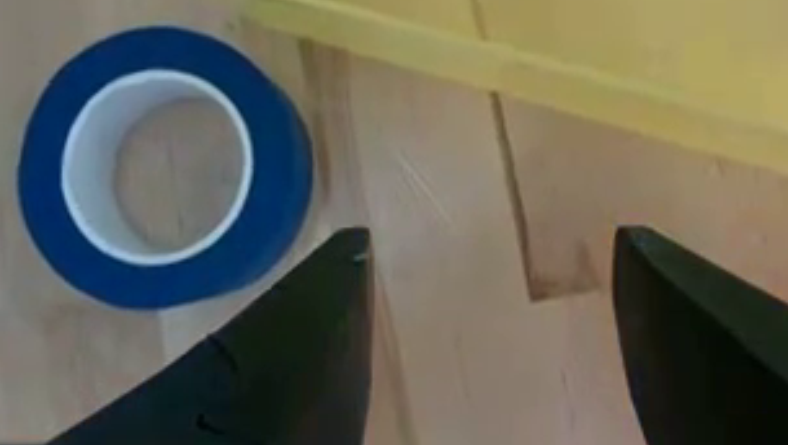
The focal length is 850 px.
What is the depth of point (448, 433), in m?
0.20
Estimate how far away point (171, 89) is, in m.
0.19
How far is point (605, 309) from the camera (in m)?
0.20
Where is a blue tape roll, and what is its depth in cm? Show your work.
Position in the image: (145, 68)
Edges: (19, 168), (311, 168)
Size in pixels = 311 - 19 = 292 px
Physical size ≈ 6.3 cm
Depth = focal length · physical size / size in pixels = 850 · 6.3 / 292 = 18.3 cm
